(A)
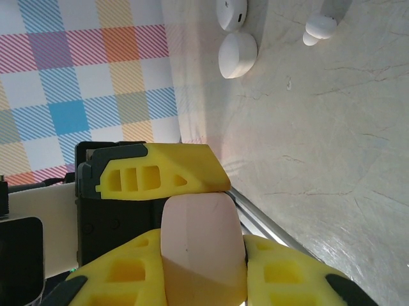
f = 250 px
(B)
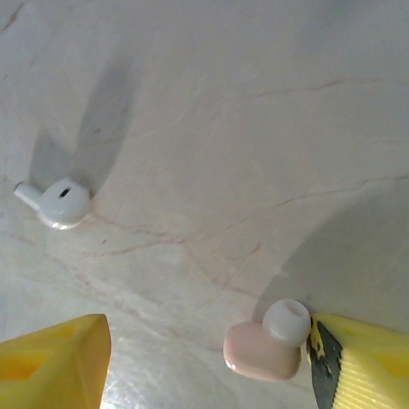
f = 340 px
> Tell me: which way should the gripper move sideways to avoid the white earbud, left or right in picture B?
right
